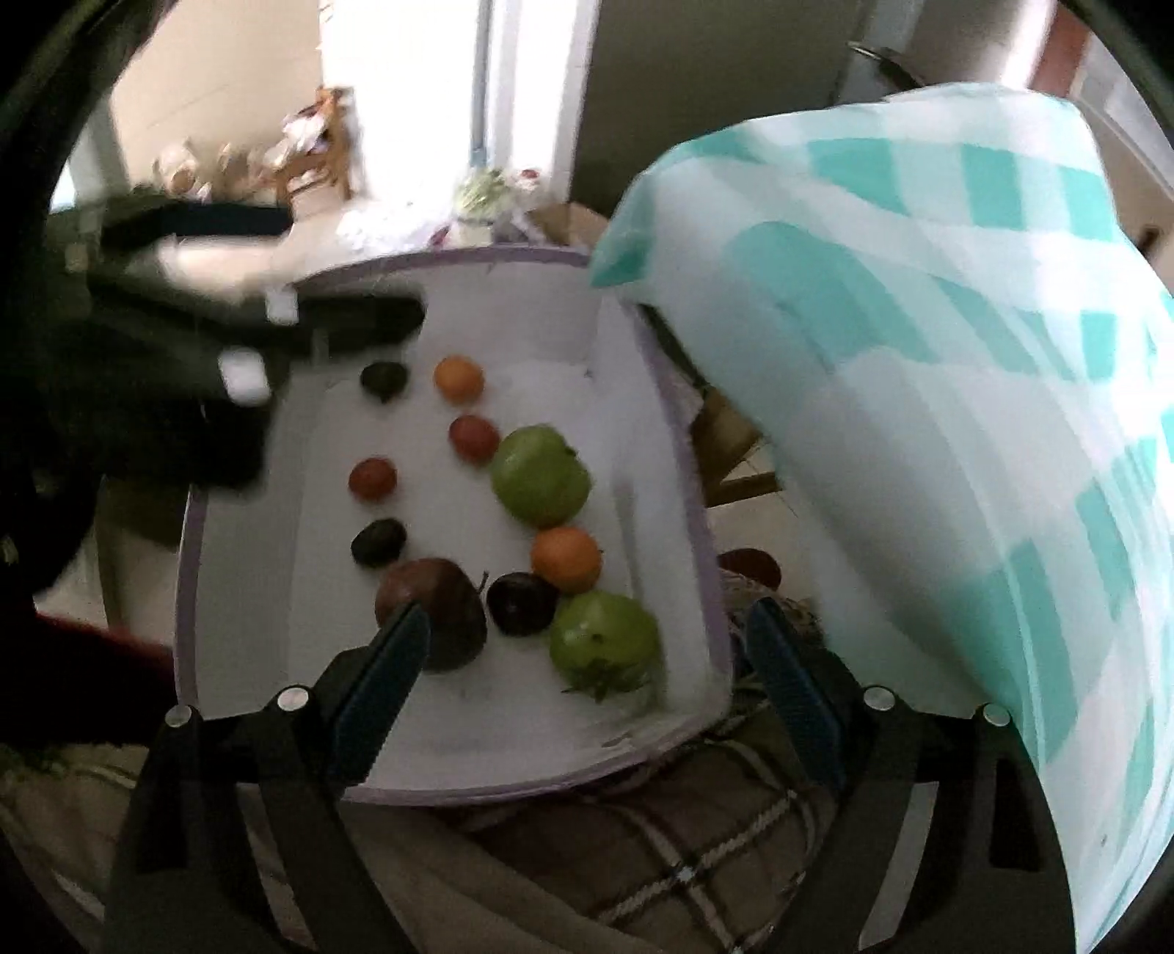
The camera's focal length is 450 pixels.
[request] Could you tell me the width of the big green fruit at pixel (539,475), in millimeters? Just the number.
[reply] 55
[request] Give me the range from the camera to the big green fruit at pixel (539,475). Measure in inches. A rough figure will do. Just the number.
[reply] 10
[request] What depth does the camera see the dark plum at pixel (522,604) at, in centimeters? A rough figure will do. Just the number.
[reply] 25
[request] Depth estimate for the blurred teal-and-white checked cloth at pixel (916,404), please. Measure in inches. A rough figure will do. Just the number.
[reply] 4
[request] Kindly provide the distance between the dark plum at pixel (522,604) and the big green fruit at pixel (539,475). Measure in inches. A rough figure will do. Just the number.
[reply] 3
